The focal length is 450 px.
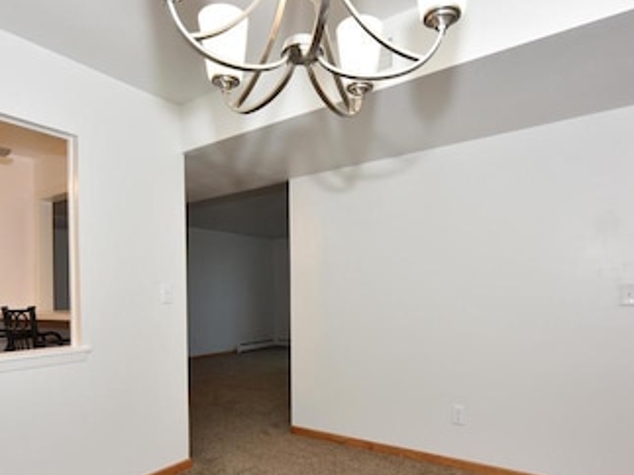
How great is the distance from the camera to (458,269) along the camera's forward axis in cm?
294

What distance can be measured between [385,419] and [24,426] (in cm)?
224

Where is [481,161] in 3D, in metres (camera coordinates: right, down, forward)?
(1.01, -0.44, 2.92)

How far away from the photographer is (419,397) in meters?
2.99

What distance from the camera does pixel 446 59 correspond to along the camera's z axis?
2003 millimetres

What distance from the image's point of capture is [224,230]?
819 centimetres

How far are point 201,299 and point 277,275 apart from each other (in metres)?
1.88

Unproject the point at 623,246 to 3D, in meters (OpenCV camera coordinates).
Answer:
(1.61, 0.07, 2.47)

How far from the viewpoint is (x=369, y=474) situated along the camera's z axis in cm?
268

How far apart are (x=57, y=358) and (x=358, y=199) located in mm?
2221

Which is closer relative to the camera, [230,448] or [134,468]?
[134,468]

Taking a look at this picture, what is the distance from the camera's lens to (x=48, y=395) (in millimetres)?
2133

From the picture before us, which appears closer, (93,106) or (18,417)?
(18,417)

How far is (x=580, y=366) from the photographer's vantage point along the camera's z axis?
250cm

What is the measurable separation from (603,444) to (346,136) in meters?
2.25

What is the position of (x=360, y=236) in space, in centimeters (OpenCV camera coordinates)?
(30, 3, 337)

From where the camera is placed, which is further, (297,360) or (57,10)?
(297,360)

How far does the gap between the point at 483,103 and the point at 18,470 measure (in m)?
2.91

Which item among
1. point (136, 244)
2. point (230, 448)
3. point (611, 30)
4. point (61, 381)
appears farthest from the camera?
point (230, 448)

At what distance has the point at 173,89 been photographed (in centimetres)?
277

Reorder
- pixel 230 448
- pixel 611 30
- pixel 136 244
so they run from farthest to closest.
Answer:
pixel 230 448, pixel 136 244, pixel 611 30

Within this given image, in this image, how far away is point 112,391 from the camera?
243 cm

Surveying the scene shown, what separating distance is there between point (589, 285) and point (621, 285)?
5.6 inches
